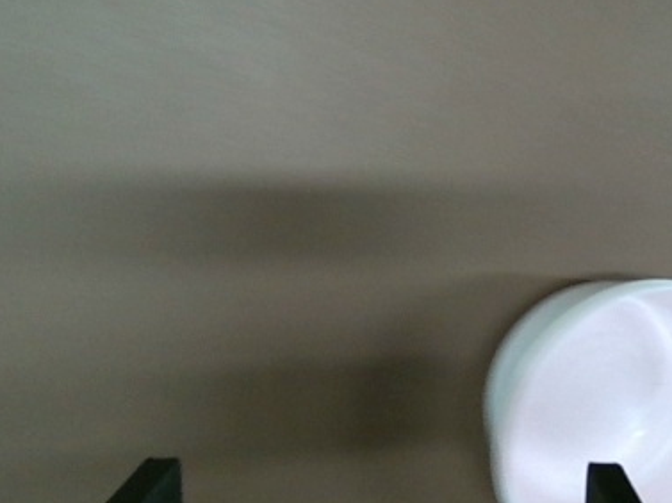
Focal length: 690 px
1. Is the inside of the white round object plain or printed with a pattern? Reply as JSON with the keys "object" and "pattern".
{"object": "white round object", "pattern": "plain"}
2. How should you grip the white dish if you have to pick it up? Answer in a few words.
Gently pinch its rim, keeping it level
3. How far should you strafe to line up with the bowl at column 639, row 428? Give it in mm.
104 mm right
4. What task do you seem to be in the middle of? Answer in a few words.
Possibly reaching for a white bowl
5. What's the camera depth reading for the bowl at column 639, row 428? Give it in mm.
309 mm
